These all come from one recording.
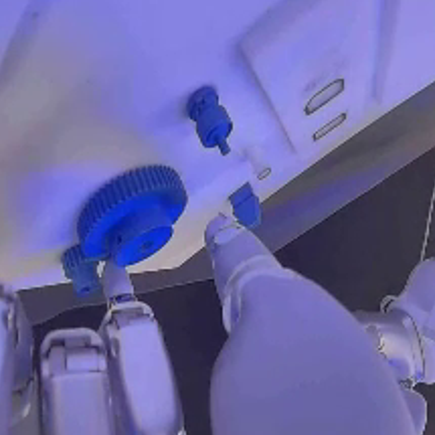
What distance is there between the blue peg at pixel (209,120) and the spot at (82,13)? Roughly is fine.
6cm
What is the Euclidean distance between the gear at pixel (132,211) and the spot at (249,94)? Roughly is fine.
7cm
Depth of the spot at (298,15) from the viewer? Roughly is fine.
9cm
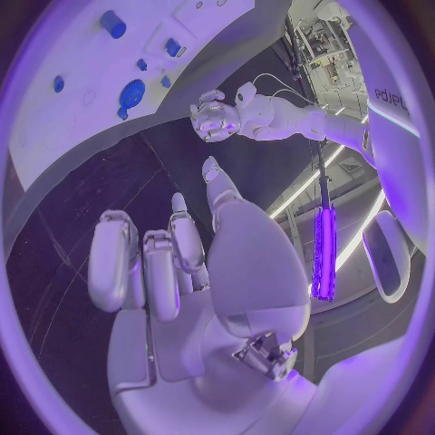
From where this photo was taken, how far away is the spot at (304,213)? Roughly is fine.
275cm
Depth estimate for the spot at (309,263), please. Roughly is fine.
213cm
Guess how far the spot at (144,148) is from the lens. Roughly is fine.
77cm
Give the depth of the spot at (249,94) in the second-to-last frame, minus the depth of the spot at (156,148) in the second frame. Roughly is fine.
-73cm
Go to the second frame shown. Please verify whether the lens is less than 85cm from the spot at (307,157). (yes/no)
no
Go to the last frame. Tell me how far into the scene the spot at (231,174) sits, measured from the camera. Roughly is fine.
111cm
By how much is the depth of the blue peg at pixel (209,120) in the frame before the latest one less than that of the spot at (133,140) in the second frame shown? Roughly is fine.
59cm
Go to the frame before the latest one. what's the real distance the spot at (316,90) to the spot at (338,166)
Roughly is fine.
19cm
